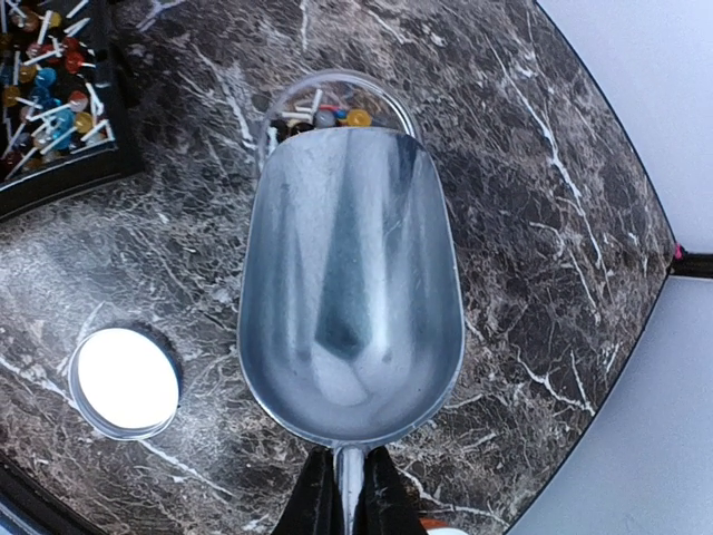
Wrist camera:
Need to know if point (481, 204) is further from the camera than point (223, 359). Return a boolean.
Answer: true
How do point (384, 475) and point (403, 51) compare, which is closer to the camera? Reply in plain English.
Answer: It's point (384, 475).
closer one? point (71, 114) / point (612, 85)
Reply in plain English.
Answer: That would be point (71, 114).
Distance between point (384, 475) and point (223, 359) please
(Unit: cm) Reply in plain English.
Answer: Straight line: 21.6 centimetres.
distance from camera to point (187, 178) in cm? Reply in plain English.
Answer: The depth is 25.0 centimetres.
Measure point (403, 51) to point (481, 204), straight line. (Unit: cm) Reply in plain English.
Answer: Around 15.1 centimetres, point to point.
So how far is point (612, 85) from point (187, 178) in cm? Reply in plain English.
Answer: I'd say 49.1 centimetres.
